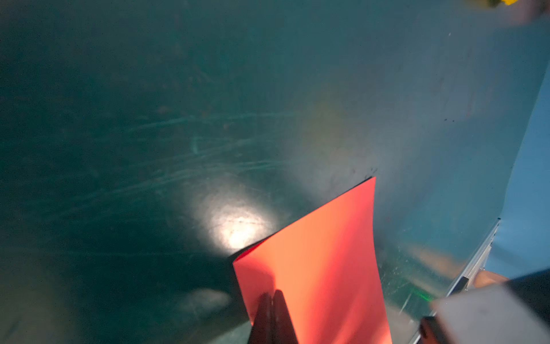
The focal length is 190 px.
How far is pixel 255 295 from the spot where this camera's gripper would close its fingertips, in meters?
0.009

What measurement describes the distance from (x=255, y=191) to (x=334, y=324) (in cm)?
11.9

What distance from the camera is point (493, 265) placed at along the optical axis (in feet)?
1.695

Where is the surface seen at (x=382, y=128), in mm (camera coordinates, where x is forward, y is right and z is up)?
(112, 64, 30)

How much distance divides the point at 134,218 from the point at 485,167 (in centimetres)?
39.0

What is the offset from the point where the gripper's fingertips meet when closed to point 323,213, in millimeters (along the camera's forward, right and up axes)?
(9, 28, 37)

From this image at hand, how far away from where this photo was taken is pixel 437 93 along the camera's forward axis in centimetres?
13.6

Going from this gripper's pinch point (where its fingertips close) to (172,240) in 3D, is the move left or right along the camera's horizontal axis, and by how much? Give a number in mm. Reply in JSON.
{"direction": "left", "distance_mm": 33}

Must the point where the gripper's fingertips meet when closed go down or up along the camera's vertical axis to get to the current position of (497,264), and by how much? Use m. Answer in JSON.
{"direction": "down", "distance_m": 0.145}

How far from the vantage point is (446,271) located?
29.9 cm

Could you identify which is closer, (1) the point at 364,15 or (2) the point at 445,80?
(1) the point at 364,15

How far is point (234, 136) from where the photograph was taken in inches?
2.63

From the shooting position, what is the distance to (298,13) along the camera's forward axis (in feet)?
0.222

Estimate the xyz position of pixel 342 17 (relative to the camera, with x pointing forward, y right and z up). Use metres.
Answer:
(0.078, 0.028, 0.063)

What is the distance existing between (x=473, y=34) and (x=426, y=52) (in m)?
0.066

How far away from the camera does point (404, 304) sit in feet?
0.739

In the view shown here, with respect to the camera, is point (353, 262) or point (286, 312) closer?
point (286, 312)

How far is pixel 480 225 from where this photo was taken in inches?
14.00

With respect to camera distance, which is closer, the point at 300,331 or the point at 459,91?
the point at 300,331

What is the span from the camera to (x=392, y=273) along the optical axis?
17.9 centimetres

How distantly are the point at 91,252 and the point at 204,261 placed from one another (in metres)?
0.033

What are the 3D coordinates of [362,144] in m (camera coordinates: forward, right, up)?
(0.106, 0.050, 0.020)

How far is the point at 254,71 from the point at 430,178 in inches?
7.14

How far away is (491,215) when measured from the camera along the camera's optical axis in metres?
0.388

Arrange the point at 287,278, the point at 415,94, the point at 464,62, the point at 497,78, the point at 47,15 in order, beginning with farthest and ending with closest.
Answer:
the point at 497,78 → the point at 464,62 → the point at 415,94 → the point at 287,278 → the point at 47,15

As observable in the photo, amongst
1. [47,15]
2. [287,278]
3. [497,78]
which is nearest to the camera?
[47,15]
